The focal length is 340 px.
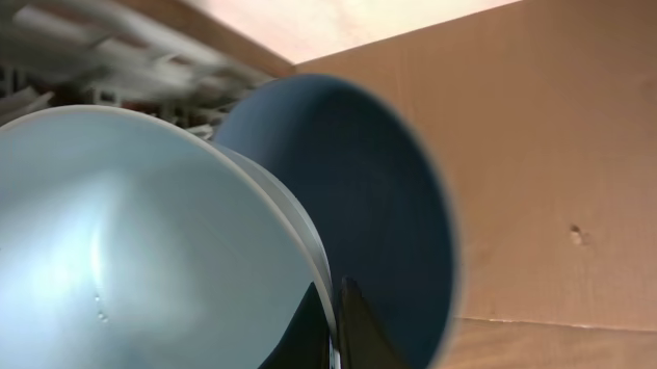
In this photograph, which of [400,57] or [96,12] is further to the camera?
[400,57]

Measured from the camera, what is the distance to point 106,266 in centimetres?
13.6

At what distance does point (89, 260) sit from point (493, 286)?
45.1 centimetres

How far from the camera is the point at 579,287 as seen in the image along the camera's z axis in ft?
1.31

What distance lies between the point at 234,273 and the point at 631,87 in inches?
18.71

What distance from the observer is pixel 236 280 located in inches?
5.27

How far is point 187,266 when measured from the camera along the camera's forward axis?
13.6 centimetres

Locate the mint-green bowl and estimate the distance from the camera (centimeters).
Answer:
(132, 237), 13.5 centimeters

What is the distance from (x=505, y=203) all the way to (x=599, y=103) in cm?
15.4

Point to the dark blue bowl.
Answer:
(380, 206)

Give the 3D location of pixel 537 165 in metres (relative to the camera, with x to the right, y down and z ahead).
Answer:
(0.260, -0.023, 0.418)

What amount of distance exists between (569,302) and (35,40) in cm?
55.2

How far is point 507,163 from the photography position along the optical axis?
0.43 metres

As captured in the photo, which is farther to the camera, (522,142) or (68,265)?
(522,142)

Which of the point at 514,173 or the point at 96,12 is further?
the point at 514,173

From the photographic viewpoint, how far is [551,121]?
1.351 ft

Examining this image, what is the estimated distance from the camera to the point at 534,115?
0.42m

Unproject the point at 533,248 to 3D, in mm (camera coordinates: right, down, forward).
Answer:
(256, 81, 421)

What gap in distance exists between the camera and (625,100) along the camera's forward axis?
382 mm
